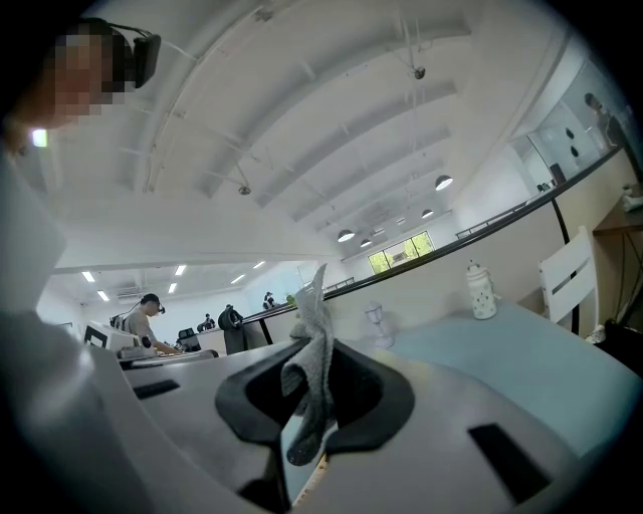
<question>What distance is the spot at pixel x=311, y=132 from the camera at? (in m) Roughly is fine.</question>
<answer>2.3 metres</answer>
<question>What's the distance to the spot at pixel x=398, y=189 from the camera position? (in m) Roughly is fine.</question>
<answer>4.4 metres</answer>
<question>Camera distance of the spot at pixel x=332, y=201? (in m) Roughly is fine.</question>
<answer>4.5 metres</answer>
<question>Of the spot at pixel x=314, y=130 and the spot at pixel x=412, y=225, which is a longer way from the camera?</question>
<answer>The spot at pixel x=412, y=225</answer>
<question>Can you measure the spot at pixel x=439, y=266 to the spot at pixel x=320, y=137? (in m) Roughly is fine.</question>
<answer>3.2 metres</answer>
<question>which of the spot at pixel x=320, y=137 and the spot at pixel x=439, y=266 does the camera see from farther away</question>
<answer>The spot at pixel x=320, y=137</answer>
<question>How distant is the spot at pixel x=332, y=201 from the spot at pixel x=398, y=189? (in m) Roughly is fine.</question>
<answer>2.3 metres</answer>
